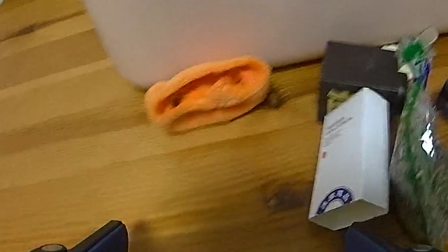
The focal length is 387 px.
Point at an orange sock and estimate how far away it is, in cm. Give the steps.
Pixel: (208, 92)
Opposite edges: (145, 109), (270, 80)
Size in the image = √((270 - 145)² + (109 - 80)²) = 128 px
Actual size ≈ 6.4 cm
Distance = focal length × actual size / size in the image = 387 × 6.4 / 128 = 19.4 cm
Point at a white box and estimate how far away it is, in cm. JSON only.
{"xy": [351, 159], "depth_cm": 15.1}
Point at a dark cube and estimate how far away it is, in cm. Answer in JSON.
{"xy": [361, 71], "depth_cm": 17.9}
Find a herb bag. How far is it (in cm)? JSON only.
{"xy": [426, 169], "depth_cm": 13.1}
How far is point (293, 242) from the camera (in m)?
0.161
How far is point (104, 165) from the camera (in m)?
0.199
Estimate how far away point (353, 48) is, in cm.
19.2
